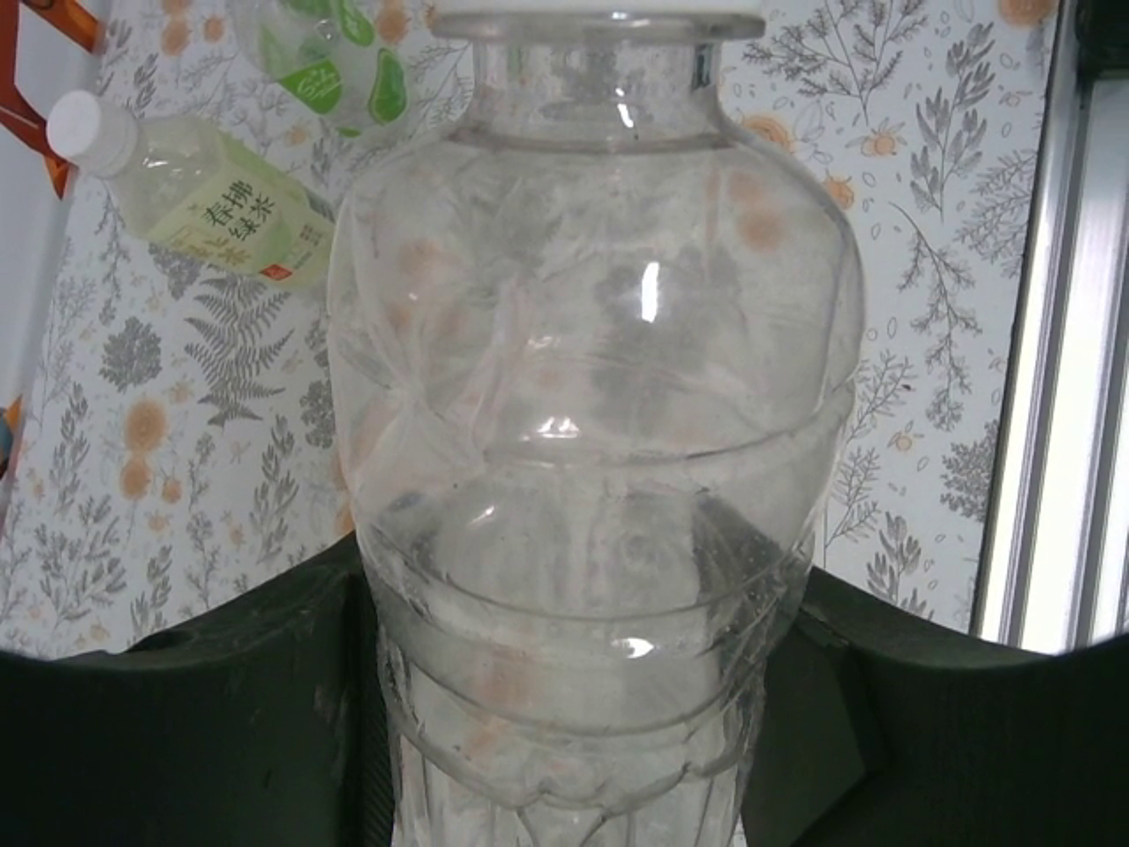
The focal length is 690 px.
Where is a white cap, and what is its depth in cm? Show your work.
Position in the image: (92, 131)
Opposite edges: (76, 164), (107, 101)
Span in the image = sqrt((107 - 76)^2 + (164 - 101)^2) = 70 px
True span: about 2.9 cm
Depth = focal length * true span / span in the image = 690 * 2.9 / 70 = 28.6 cm
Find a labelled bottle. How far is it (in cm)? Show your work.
Position in the image: (194, 193)
Opposite edges: (49, 133), (332, 237)
Span in the image = sqrt((332 - 49)^2 + (237 - 133)^2) = 302 px
True span: about 14.2 cm
Depth = focal length * true span / span in the image = 690 * 14.2 / 302 = 32.4 cm
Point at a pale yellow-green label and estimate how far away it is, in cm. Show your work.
Position in the image: (249, 221)
Opposite edges: (226, 267), (288, 177)
Span in the image = sqrt((288 - 226)^2 + (267 - 177)^2) = 109 px
True span: about 5.8 cm
Depth = focal length * true span / span in the image = 690 * 5.8 / 109 = 36.7 cm
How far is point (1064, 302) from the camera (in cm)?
36.0
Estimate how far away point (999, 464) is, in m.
0.362
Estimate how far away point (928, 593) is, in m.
0.366
